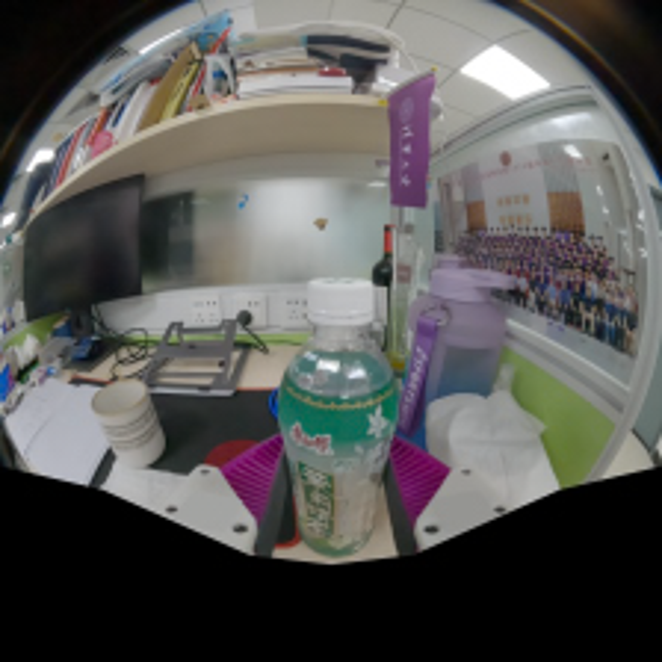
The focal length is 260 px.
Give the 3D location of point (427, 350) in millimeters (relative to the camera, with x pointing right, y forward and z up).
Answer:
(84, 218, -18)

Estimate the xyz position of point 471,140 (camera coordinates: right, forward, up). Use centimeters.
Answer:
(19.4, 24.2, 26.4)

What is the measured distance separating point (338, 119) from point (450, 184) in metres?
0.223

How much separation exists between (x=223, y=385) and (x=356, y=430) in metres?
0.373

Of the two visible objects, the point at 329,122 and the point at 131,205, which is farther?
the point at 131,205

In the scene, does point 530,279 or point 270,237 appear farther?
point 270,237

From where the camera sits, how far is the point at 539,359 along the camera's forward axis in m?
0.189

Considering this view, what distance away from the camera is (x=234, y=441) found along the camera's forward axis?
0.290 metres

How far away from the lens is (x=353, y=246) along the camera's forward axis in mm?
599

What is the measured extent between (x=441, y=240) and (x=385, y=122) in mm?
239

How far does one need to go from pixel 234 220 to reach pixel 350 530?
0.630 metres

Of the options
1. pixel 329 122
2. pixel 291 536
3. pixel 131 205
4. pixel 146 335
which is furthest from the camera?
pixel 146 335

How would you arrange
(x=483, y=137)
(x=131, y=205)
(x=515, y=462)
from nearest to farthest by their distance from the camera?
(x=515, y=462), (x=483, y=137), (x=131, y=205)

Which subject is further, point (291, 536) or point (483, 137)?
point (483, 137)

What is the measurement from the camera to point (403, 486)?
9.6 cm

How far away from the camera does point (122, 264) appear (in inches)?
18.32

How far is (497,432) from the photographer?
16.3cm

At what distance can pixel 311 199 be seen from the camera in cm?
55.3

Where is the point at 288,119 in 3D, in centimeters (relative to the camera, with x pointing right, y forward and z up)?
(-7.5, 32.5, 35.9)

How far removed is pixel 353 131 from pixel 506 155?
0.318 metres

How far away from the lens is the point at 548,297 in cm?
17.5

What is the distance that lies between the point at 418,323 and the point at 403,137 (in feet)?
0.835

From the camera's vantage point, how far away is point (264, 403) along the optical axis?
15.14 inches
